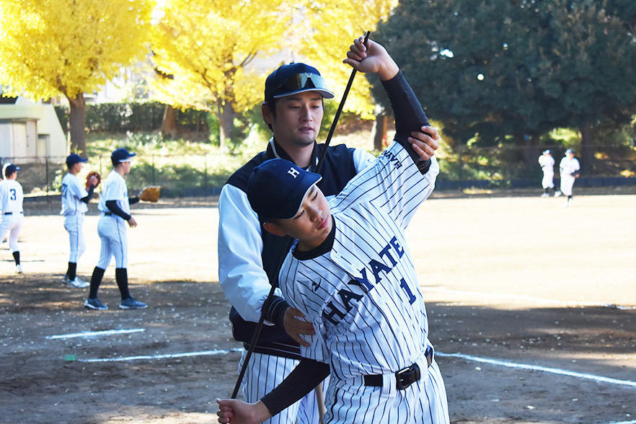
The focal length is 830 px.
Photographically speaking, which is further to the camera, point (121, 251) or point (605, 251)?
point (605, 251)

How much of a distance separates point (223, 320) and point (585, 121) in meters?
30.2

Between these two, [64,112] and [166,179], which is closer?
[166,179]

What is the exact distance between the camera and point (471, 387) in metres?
6.92

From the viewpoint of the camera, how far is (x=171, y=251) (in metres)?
18.0

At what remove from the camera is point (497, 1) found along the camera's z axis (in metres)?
37.4

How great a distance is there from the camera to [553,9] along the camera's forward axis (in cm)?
3542

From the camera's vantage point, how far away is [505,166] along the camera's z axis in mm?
39772

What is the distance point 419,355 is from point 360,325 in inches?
11.2

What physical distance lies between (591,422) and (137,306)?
7.03m

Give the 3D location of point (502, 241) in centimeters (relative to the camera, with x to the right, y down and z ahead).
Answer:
(402, 63, 1800)

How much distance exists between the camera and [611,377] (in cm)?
710

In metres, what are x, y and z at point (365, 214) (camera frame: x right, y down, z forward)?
(0.17, 0.01, 2.98)

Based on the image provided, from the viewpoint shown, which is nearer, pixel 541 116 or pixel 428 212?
pixel 428 212

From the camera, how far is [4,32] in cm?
3341

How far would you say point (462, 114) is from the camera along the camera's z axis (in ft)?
124

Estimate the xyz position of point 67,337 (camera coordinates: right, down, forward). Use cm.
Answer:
(-289, 144, 956)

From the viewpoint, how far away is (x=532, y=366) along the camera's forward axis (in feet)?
24.8

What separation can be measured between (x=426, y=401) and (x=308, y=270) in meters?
0.65

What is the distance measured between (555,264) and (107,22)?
25602mm

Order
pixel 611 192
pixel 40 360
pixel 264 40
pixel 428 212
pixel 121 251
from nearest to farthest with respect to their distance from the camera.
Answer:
1. pixel 40 360
2. pixel 121 251
3. pixel 428 212
4. pixel 611 192
5. pixel 264 40

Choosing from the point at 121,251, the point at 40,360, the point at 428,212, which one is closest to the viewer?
the point at 40,360

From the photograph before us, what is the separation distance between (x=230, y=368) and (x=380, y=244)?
5184mm
